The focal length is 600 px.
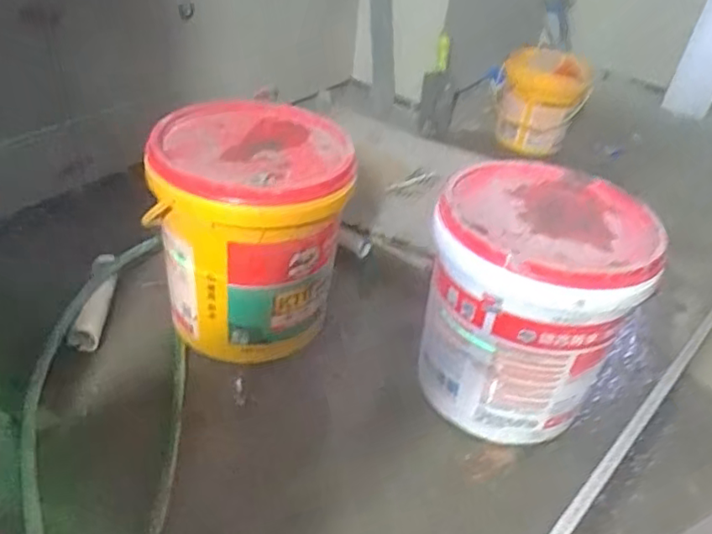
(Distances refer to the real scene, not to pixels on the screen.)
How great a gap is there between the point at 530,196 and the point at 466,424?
0.366 metres

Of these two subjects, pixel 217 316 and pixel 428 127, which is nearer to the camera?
pixel 217 316

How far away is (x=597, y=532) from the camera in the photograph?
0.838 metres

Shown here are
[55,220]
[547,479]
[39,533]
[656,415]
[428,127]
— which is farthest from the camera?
[428,127]

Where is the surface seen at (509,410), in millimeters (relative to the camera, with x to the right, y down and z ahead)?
(228, 215, 894)

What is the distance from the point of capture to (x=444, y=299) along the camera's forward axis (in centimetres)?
88.4

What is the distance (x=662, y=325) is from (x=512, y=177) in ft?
1.733

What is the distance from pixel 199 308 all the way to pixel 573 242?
57.7 cm

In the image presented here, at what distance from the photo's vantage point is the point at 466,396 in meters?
0.913

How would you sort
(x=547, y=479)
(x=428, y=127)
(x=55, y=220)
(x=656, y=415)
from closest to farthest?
(x=547, y=479)
(x=656, y=415)
(x=55, y=220)
(x=428, y=127)

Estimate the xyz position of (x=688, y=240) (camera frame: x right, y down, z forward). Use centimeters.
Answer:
(75.3, -6.0, 136.0)

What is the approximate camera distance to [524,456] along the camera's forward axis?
935 mm

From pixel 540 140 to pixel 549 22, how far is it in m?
0.937

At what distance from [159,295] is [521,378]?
25.78 inches

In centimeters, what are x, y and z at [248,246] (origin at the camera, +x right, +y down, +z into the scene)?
(-15.6, -3.0, 86.5)

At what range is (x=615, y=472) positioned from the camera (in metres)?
0.920

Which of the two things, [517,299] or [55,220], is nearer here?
[517,299]

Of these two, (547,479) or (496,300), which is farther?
(547,479)

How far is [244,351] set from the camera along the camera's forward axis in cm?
101.2

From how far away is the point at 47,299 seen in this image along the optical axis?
157.8 centimetres

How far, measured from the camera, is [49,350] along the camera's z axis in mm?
974

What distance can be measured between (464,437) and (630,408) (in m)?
0.305

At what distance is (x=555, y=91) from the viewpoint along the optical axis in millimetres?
1667
